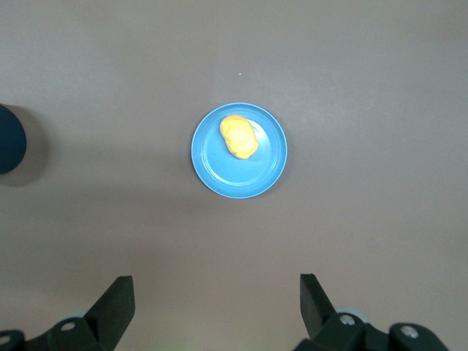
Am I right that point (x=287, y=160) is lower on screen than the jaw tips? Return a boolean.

false

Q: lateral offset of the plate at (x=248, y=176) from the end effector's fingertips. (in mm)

41 right

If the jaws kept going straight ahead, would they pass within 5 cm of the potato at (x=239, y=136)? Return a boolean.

false

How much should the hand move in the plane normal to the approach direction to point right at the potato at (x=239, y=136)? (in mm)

22 right; 92 up

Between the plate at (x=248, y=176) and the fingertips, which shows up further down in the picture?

the fingertips

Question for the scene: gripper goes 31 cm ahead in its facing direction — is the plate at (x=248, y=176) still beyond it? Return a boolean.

true

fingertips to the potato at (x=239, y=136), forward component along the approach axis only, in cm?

39.7

